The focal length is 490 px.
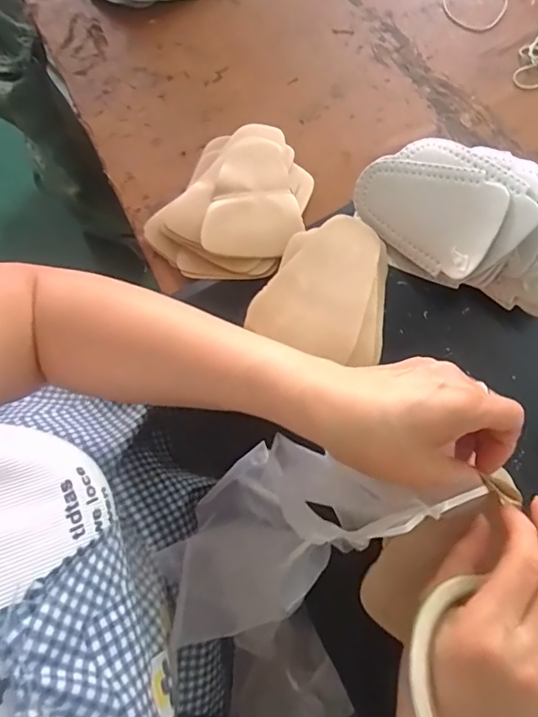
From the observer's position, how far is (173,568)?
0.415 meters

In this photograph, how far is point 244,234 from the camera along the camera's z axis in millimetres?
411

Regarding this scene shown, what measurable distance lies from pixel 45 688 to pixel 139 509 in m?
0.183

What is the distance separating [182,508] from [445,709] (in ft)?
0.797

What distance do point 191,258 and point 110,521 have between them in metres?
0.210

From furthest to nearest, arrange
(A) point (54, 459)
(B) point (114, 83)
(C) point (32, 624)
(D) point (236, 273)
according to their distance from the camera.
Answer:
(B) point (114, 83), (D) point (236, 273), (A) point (54, 459), (C) point (32, 624)

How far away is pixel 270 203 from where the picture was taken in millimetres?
414

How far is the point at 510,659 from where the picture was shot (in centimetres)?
25.7

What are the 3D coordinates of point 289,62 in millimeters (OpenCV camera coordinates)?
(22, -325, 479)

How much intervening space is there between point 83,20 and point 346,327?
1.527 ft

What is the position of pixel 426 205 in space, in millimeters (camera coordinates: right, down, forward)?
(131, -128, 372)

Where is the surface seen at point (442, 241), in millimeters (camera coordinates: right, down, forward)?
(141, -96, 366)

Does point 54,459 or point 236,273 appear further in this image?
point 236,273

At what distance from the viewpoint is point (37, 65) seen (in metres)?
0.585

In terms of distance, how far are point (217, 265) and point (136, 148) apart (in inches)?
6.70

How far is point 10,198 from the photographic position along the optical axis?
1359mm

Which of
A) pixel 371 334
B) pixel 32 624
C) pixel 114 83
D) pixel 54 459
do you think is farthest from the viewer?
pixel 114 83

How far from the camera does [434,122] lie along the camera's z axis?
0.446m

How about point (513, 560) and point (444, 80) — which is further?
point (444, 80)

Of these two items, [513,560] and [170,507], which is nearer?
[513,560]

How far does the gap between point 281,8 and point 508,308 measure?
1.402ft

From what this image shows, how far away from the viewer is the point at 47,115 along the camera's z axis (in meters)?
0.673

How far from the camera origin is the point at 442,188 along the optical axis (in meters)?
0.362
